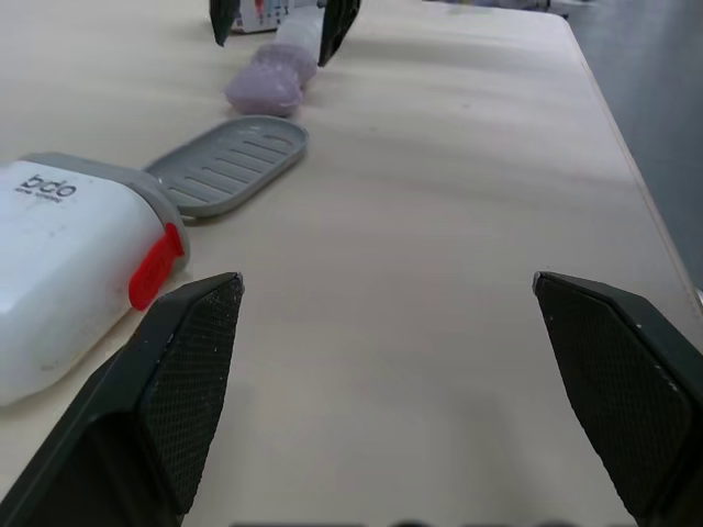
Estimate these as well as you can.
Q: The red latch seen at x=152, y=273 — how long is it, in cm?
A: around 2.8 centimetres
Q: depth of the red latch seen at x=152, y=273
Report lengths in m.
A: around 0.142 metres
